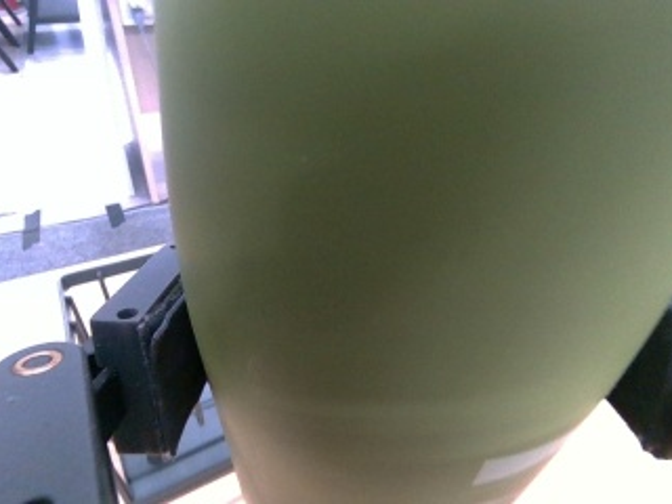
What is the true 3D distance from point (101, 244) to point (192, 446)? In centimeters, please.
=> 135.8 centimeters
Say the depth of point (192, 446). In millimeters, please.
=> 271 millimeters
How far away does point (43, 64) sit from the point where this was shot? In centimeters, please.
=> 256.9 centimeters
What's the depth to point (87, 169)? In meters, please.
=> 1.772 meters
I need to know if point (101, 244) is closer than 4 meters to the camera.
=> yes
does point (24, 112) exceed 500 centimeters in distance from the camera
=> no
